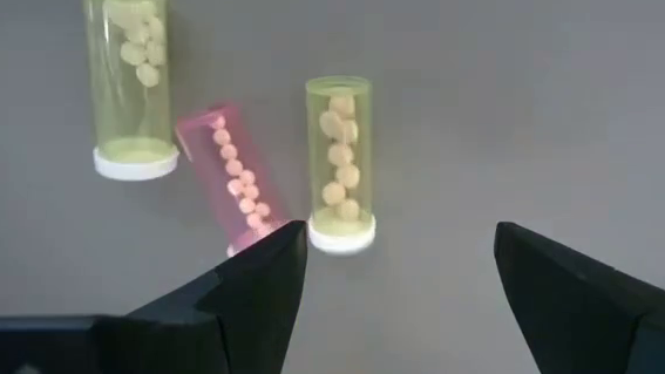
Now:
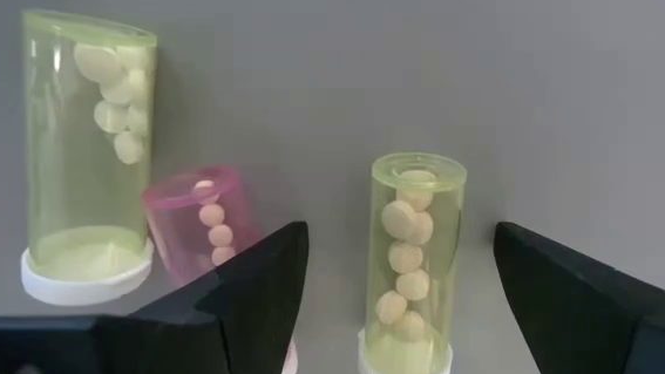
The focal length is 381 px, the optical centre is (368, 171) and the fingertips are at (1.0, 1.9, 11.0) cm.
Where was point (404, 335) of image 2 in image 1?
[344, 215]
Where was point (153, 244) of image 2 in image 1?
[177, 146]
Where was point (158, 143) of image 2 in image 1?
[172, 74]
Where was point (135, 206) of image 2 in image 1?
[160, 118]
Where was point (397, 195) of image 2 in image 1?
[329, 105]
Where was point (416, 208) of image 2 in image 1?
[344, 115]
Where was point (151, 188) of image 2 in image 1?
[174, 110]
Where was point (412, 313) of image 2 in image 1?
[349, 199]
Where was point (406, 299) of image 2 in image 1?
[344, 187]
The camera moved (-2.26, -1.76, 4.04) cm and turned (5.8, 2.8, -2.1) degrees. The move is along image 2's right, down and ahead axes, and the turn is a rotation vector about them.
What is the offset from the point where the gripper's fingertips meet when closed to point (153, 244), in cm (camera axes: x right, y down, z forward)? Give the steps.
Same point in image 1: (177, 146)
Lens distortion: small
Without the rotation = (177, 146) rotated by (-5.8, -2.8, 2.1) degrees = (154, 177)
Parallax in y = 177 - 244 = -67 px
Pixels from centre = 177 - 171 = 6 px
Depth = (focal length · move down - pixels from centre · move ahead) / parallax = (381 · (-1.76) - 6 · 4.04) / (-67) = (-670.56 - 24.24) / (-67) = -694.8 / (-67) = 10.4 cm
Right of the camera = (x - centre x) · depth / focal length = (153 - 368) · 10.4 / 381 = -5.9 cm
Down from the camera = (y - centre y) · depth / focal length = (244 - 171) · 10.4 / 381 = 2.0 cm
From the fingertips = (right, down, depth) - fingertips = (-5.9, 2.0, 10.4) - (1.0, 1.9, 11.0) = (-6.9, 0.1, -0.6) cm
Between the fingers? no
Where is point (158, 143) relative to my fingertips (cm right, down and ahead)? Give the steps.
Same point in image 1: (172, 74)
Lens distortion: small
Without the rotation = (172, 74) rotated by (-5.8, -2.8, 2.1) degrees = (155, 105)
Parallax in y = 105 - 143 = -38 px
Pixels from centre = 105 - 171 = -66 px
Depth = (focal length · move down - pixels from centre · move ahead) / parallax = (381 · (-1.76) - (-66) · 4.04) / (-38) = (-670.56 - (-266.64)) / (-38) = -403.92 / (-38) = 10.6 cm
Right of the camera = (x - centre x) · depth / focal length = (158 - 368) · 10.6 / 381 = -5.8 cm
Down from the camera = (y - centre y) · depth / focal length = (143 - 171) · 10.6 / 381 = -0.8 cm
From the fingertips = (right, down, depth) - fingertips = (-5.8, -0.8, 10.6) - (1.0, 1.9, 11.0) = (-6.8, -2.7, -0.4) cm
Between the fingers? no
